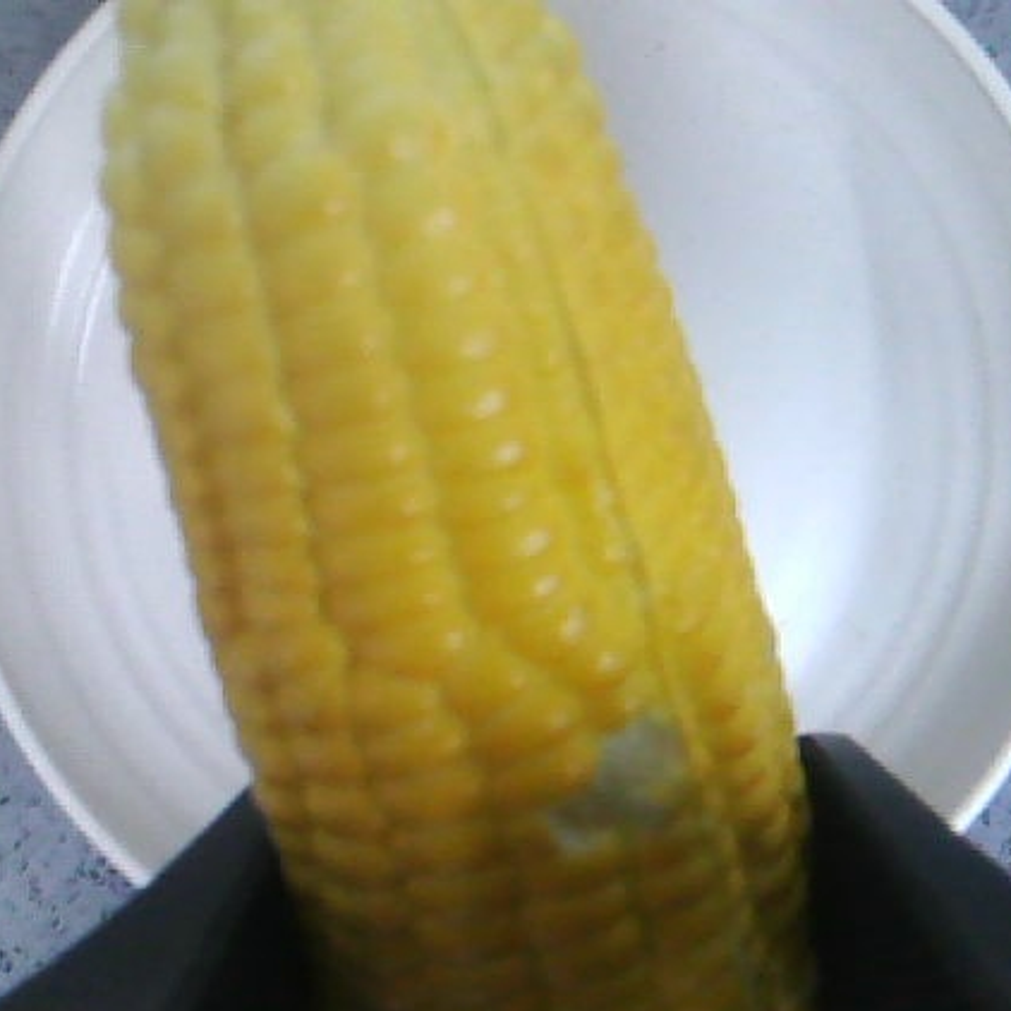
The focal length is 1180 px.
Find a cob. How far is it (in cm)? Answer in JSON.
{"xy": [487, 628], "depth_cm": 8.3}
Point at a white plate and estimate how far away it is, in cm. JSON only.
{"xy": [851, 190], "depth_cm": 20.2}
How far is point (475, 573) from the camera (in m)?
0.082
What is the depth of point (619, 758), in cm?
8.6
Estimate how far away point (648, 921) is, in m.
0.088
